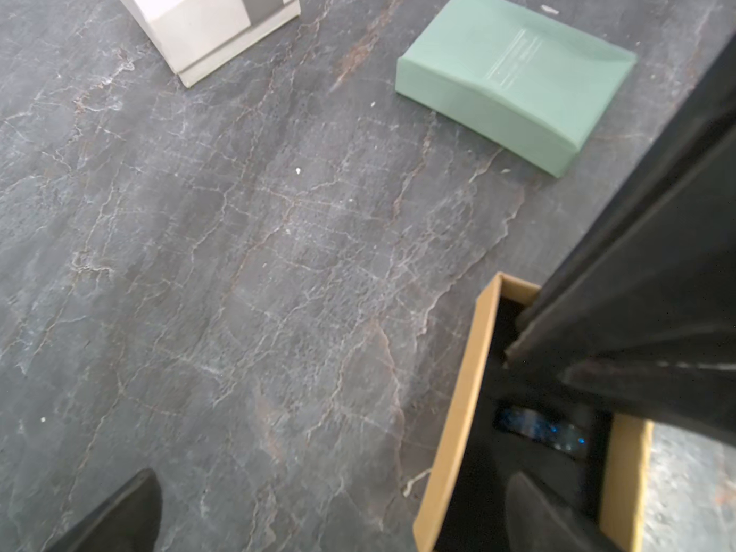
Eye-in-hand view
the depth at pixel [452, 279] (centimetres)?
That's 14.1 centimetres.
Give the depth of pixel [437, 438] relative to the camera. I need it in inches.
The camera is 4.8 inches from pixel [437, 438].
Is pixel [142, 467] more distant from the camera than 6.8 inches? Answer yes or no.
no
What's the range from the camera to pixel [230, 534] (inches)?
Its depth is about 4.5 inches.
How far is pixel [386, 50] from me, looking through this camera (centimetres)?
That's 18.1 centimetres.
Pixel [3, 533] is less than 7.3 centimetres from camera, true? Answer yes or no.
no
